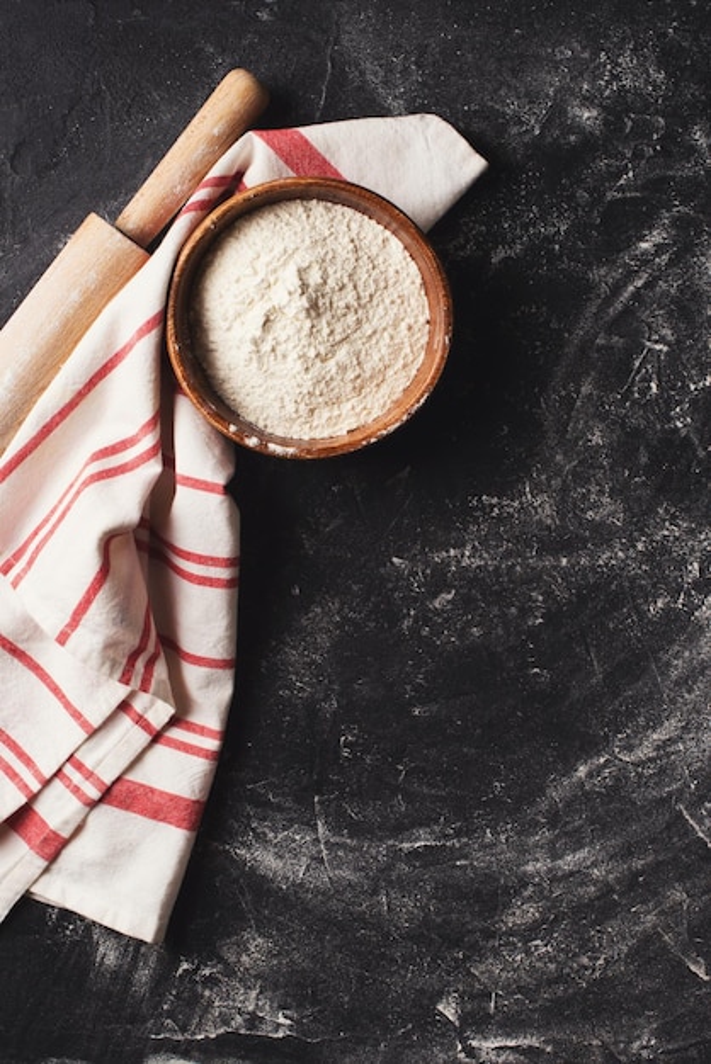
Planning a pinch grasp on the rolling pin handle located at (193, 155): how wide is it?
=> 1.0 inches
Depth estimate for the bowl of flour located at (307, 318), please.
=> 38.4 inches
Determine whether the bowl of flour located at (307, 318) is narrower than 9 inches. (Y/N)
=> Y
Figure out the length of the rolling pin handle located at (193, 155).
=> 4.6 inches
